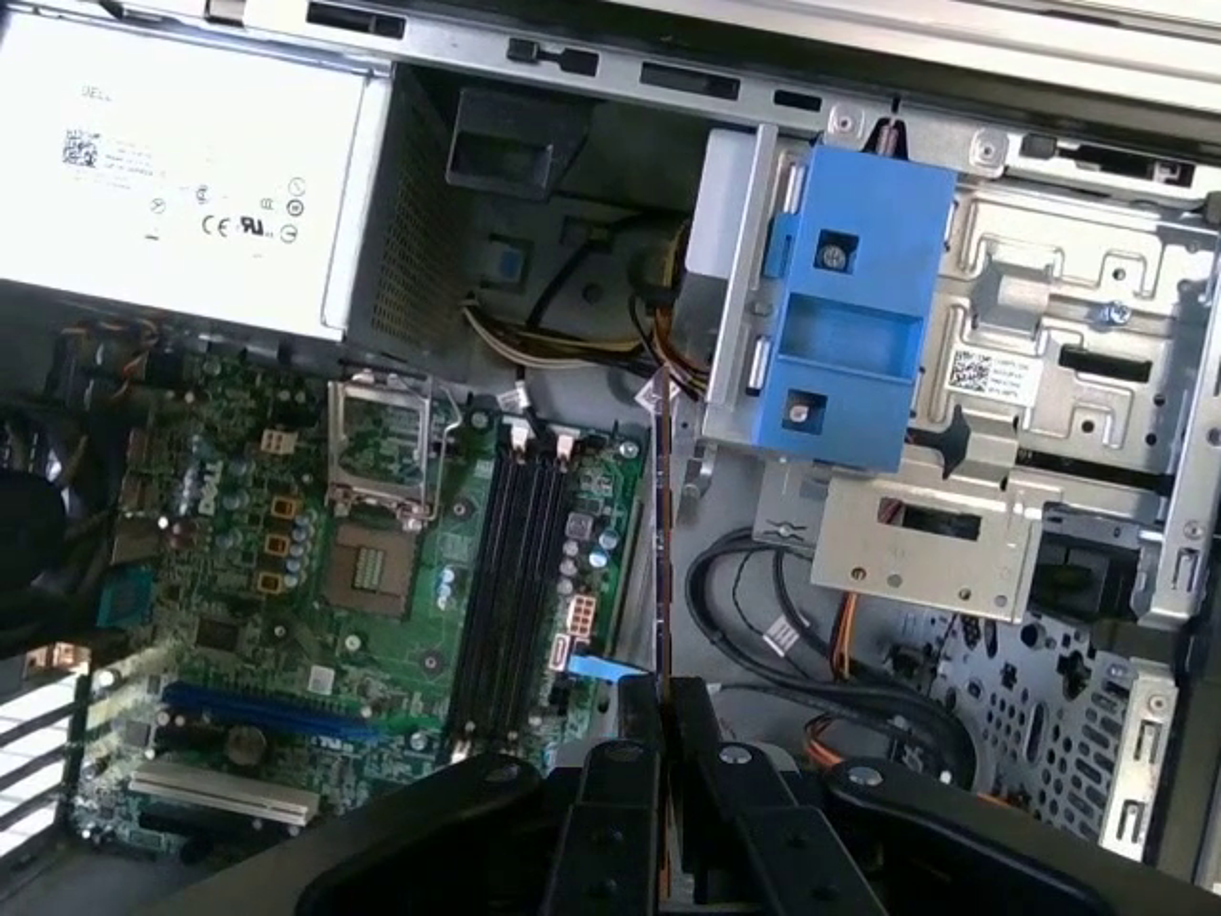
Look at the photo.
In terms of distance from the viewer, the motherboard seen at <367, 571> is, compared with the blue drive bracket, farther.
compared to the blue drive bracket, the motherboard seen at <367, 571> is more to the left in this shot.
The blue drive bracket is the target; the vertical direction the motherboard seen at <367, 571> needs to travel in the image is up.
